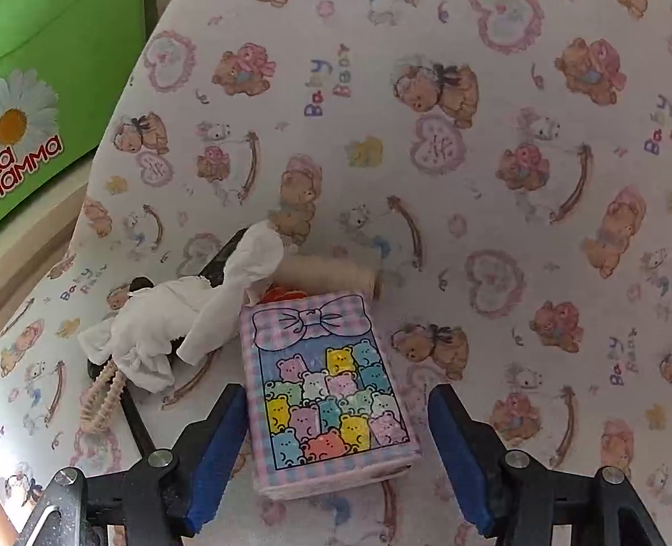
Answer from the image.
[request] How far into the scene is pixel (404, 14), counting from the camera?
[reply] About 12.1 centimeters
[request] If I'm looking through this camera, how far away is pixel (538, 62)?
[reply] About 11.0 centimeters
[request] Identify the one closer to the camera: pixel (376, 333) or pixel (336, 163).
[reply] Pixel (376, 333)
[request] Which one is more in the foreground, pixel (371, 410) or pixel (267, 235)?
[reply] Pixel (371, 410)
